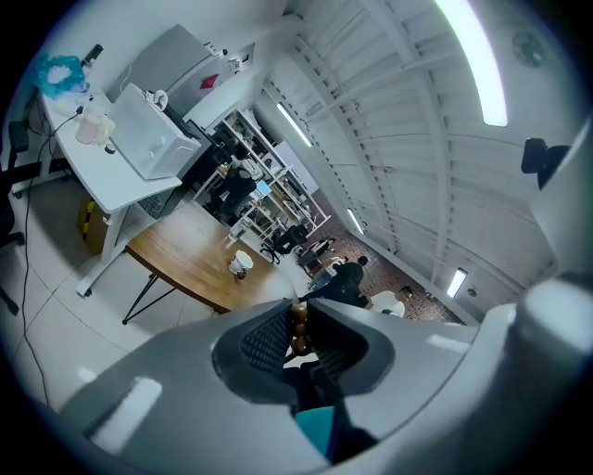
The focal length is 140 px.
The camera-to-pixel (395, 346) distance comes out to 4.5 cm.
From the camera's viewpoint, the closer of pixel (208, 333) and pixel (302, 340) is pixel (208, 333).
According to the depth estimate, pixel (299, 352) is 9.2 cm from the camera.
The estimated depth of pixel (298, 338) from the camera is 9.6 cm.
